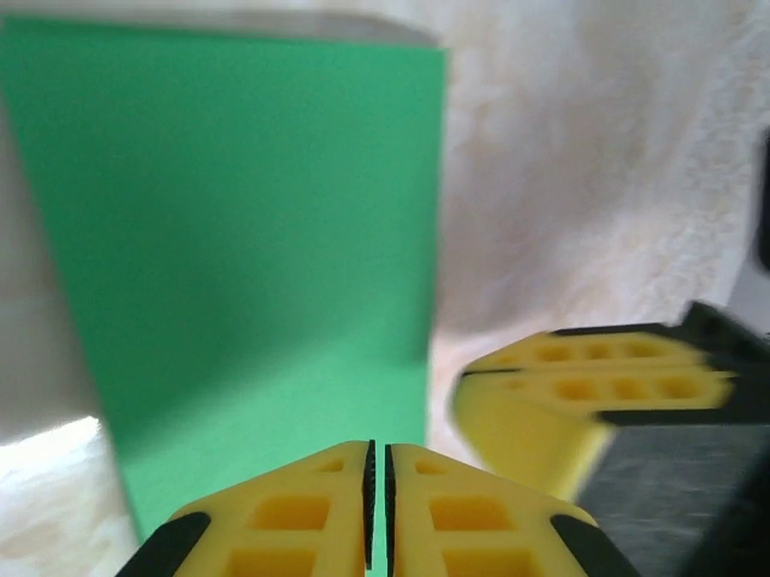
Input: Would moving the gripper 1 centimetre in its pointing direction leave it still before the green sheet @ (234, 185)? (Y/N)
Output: Y
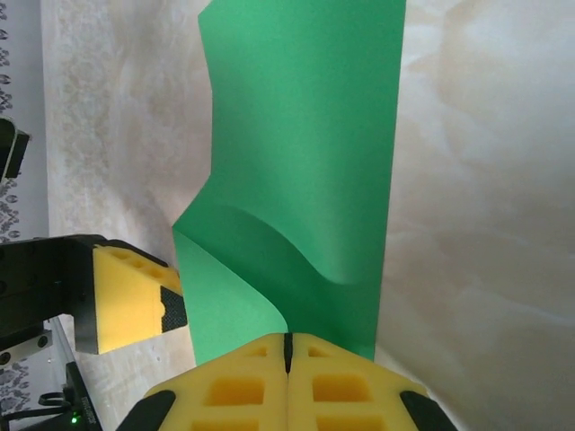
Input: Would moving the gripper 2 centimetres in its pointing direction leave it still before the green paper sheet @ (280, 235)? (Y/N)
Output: Y
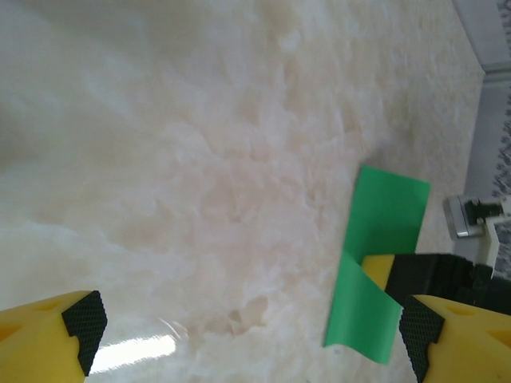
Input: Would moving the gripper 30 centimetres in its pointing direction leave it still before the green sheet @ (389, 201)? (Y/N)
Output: N
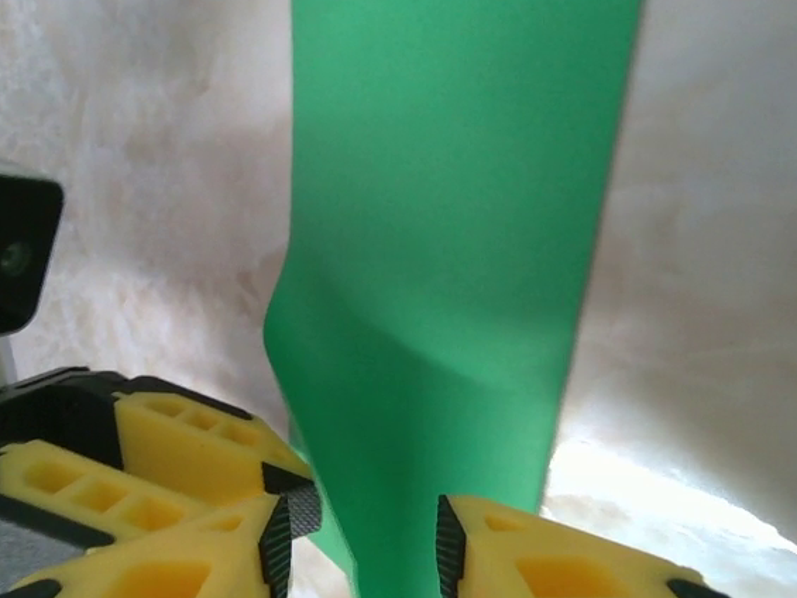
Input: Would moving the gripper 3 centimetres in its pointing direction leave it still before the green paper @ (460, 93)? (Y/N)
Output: Y
